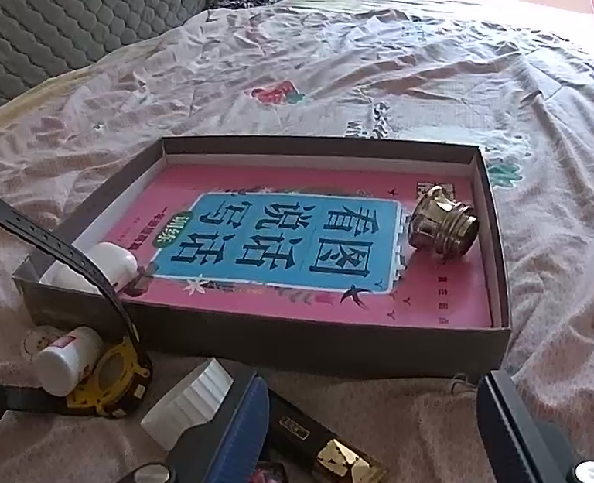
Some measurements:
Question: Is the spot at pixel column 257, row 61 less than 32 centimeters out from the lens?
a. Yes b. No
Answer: b

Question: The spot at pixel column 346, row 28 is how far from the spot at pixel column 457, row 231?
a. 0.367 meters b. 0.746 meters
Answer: b

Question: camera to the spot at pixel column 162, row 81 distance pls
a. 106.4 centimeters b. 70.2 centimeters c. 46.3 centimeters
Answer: b

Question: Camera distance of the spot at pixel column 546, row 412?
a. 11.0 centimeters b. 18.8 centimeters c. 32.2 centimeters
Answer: b

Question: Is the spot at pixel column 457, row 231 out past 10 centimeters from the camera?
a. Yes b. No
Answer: a

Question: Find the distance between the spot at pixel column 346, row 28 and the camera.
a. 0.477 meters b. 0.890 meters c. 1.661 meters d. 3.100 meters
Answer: b

